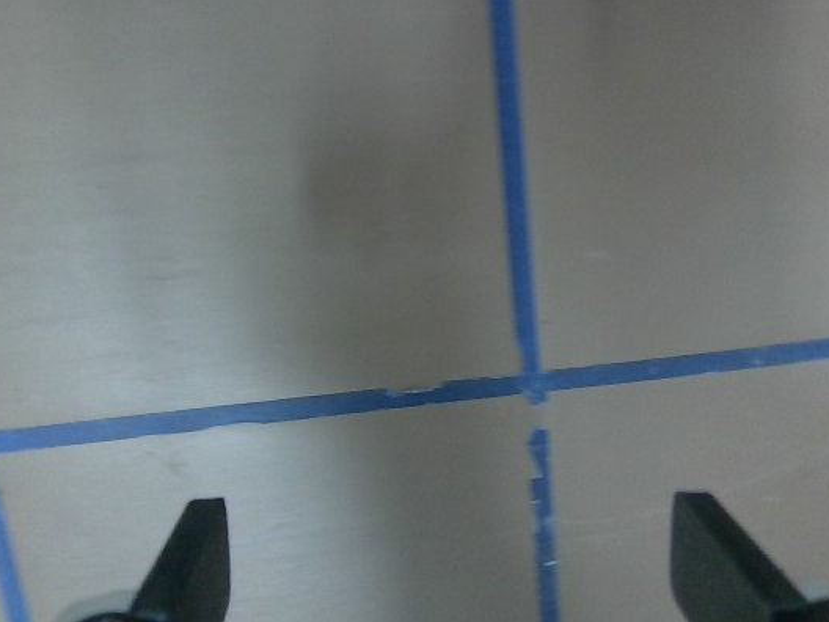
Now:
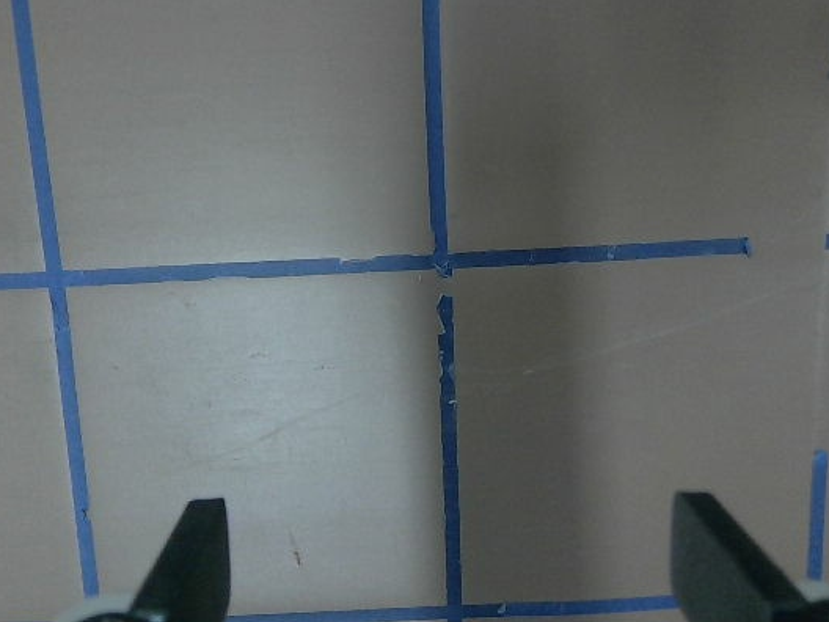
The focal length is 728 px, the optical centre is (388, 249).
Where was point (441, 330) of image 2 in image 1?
[535, 473]
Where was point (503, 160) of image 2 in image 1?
[618, 240]
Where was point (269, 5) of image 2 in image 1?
[270, 29]
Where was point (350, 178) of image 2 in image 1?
[402, 277]
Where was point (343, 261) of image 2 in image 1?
[393, 392]
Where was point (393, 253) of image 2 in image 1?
[464, 377]
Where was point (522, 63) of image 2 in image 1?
[646, 101]
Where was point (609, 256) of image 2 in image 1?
[757, 362]
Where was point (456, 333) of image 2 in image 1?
[555, 475]
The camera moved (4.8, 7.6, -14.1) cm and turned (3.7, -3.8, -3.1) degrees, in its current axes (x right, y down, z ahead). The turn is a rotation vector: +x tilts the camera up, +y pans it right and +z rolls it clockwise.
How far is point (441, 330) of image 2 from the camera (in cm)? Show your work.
Same point in image 1: (535, 473)
Lens distortion: small
With the camera's turn undone = (535, 473) rotated by (-3.7, 3.8, 3.1) degrees = (576, 539)
Parallax in y = 539 - 330 = 209 px
Pixels from centre = 539 - 249 = 290 px
Depth = (focal length * move down - pixels from centre * move ahead) / parallax = (728 * 7.6 - 290 * (-14.1)) / 209 = (5532.8 - (-4089)) / 209 = 9621.8 / 209 = 46.0 cm
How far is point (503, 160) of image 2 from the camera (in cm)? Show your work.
Same point in image 1: (618, 240)
Lens distortion: small
With the camera's turn undone = (618, 240) rotated by (-3.7, 3.8, 3.1) degrees = (672, 301)
Parallax in x = 672 - 503 = 169 px
Pixels from centre = 672 - 388 = 284 px
Depth = (focal length * move right - pixels from centre * move ahead) / parallax = (728 * 4.8 - 284 * (-14.1)) / 169 = (3494.4 - (-4004.4)) / 169 = 7498.8 / 169 = 44.4 cm
